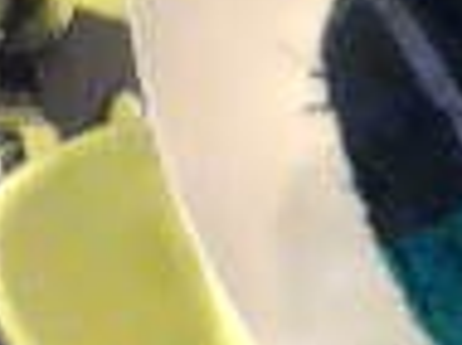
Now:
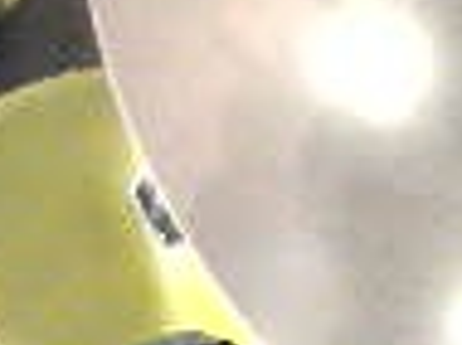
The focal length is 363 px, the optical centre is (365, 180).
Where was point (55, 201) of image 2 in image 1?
[114, 239]
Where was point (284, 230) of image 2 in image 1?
out of view
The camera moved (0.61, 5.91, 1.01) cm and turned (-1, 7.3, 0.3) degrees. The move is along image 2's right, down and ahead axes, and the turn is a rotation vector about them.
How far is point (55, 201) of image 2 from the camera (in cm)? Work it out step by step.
Match in image 1: (114, 239)
Lens distortion: too large to triangulate
Depth by eye ≈ 47.3 cm
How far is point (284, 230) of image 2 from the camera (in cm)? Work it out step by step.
Match in image 1: out of view, so can't triangulate
Depth by eye ≈ 10.6 cm
